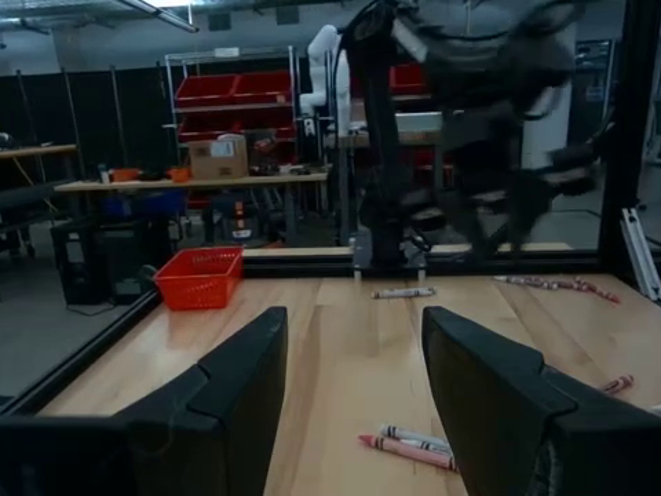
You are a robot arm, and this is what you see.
<question>How far is the pink crayon at (386, 445) in front of your fingers, counting only the direction they point?
(A) 3.0 inches
(B) 7.7 inches
(C) 4.8 inches</question>
<answer>(B) 7.7 inches</answer>
<question>To point the jaws dead-on at the pink crayon at (386, 445), how much should they move horizontally and vertically in the gripper frame?
(A) right 1.6 inches, then down 8.7 inches
(B) right 1.6 inches, then up 8.7 inches
(C) left 1.6 inches, then up 8.7 inches
(D) left 1.6 inches, then down 8.7 inches</question>
<answer>(A) right 1.6 inches, then down 8.7 inches</answer>
